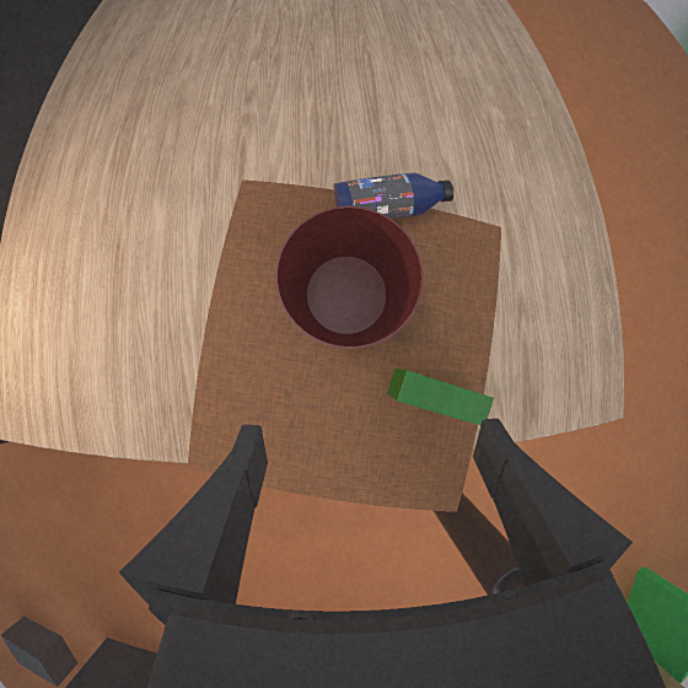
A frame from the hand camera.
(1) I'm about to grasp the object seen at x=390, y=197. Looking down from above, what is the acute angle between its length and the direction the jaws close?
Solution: 11 deg
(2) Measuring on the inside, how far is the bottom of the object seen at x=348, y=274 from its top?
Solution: 108 mm
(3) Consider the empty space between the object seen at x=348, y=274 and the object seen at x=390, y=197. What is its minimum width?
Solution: 21 mm
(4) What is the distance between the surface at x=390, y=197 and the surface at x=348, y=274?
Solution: 113 mm
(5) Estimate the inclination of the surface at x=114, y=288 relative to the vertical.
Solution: 90 deg
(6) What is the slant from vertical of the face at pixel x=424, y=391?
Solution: 90 deg
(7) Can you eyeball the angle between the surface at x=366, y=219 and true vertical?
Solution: 5 deg
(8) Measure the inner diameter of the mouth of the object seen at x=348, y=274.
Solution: 141 mm
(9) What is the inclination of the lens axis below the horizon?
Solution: 87 deg
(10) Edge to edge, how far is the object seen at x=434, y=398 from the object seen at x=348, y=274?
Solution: 43 mm
